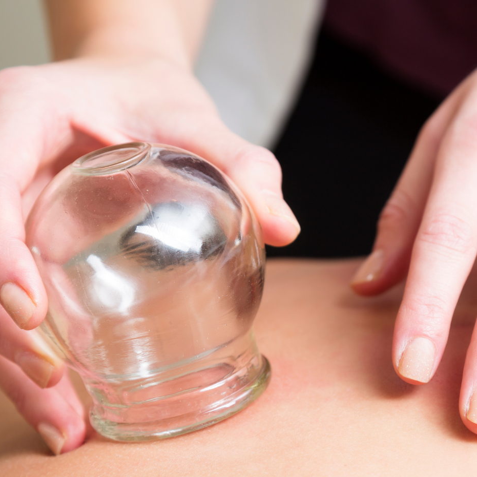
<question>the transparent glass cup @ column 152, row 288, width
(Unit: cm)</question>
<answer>6.2 cm.</answer>
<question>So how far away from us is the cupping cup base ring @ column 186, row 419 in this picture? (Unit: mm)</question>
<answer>258 mm.</answer>
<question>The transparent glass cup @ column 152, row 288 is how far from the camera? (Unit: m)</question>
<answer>0.237 m.</answer>
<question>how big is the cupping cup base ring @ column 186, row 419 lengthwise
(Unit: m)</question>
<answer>0.049 m.</answer>
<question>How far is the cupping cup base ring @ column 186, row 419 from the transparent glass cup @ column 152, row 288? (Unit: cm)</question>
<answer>4.3 cm.</answer>
